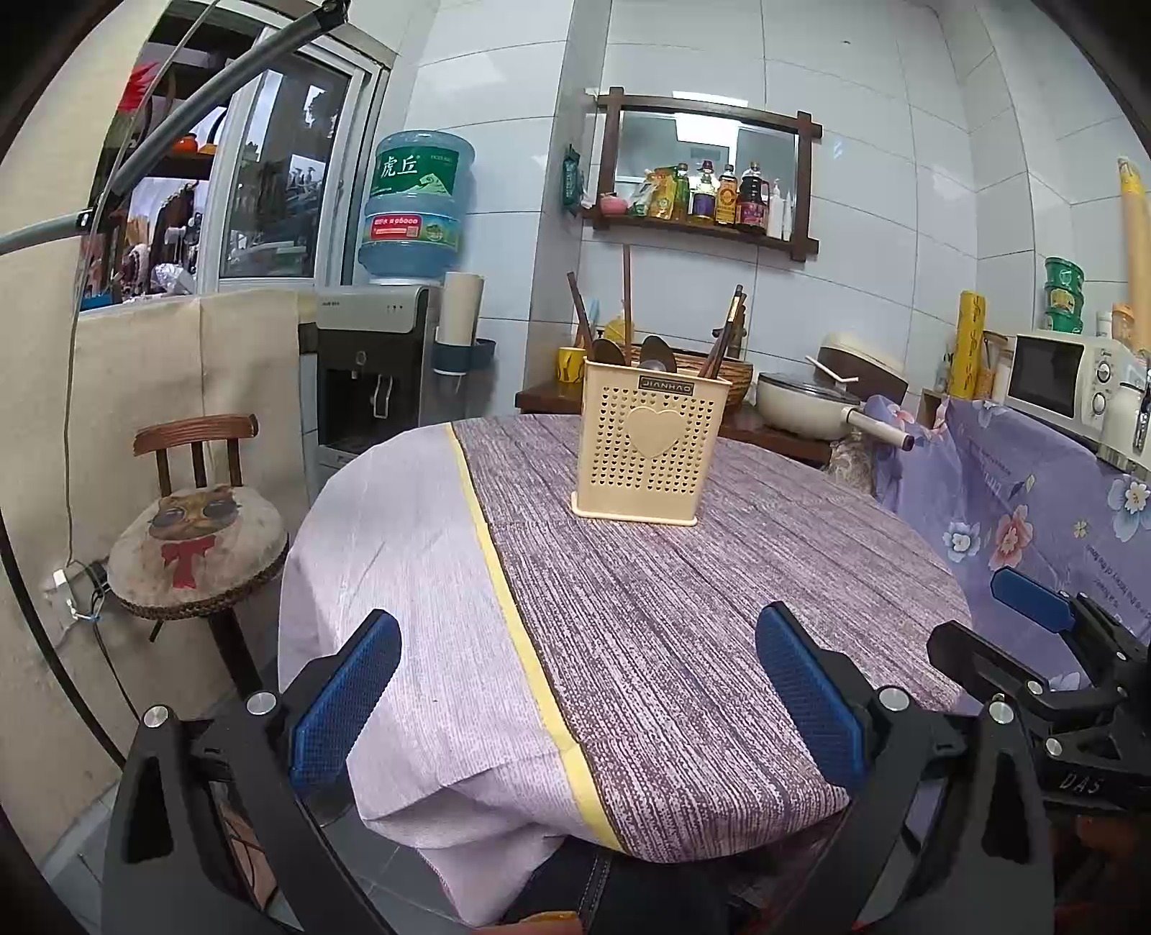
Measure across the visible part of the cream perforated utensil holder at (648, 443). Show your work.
Physical size ≈ 12.9 cm
Opposite edges: (580, 437), (711, 456)
Apparent size = √((711 − 580)² + (456 − 437)²) = 132 px
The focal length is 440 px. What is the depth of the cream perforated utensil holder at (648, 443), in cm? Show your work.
Depth = focal length × physical size ÷ apparent size = 440 × 12.9 ÷ 132 = 43.0 cm
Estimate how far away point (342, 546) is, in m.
0.33
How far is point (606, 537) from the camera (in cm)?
40.1
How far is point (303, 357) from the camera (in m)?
0.91
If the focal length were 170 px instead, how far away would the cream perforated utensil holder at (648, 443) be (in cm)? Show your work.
Depth = focal length × physical size ÷ apparent size = 170 × 12.9 ÷ 132 = 16.6 cm
